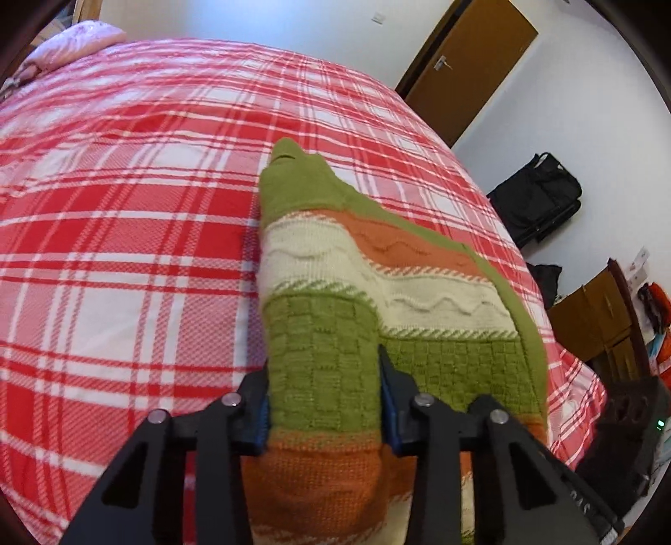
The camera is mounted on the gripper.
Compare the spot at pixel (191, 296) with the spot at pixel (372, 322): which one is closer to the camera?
spot at pixel (372, 322)

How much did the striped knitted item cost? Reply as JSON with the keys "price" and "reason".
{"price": null, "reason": "The photo can't show what the item cost, so I can't tell."}

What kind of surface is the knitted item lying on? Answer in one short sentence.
It is lying on a bed-like surface covered with a red and white plaid cloth.

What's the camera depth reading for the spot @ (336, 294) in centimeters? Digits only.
10.2

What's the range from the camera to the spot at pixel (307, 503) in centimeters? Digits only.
6.0

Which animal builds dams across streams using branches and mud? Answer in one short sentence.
Beavers build dams across streams using branches and mud.

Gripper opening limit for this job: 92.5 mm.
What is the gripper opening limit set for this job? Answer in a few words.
92.5 mm

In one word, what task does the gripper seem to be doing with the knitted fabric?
Folding

